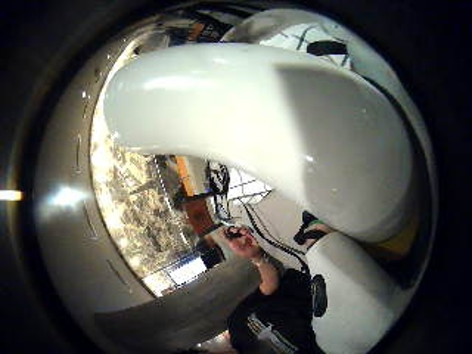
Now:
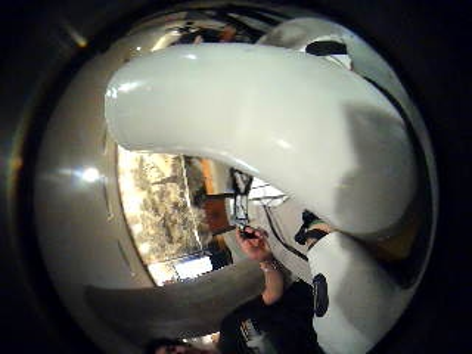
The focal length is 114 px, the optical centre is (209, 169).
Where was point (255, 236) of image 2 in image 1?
[241, 235]
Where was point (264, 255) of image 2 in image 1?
[254, 251]
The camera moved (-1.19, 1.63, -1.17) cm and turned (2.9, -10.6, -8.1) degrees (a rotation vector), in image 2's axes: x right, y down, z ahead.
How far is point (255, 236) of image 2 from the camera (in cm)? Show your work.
In image 1: (241, 235)
Lens distortion: too large to triangulate
Estimated depth: about 17.9 cm
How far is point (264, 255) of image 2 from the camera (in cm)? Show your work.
In image 1: (254, 251)
Lens distortion: too large to triangulate
Estimated depth: about 15.2 cm
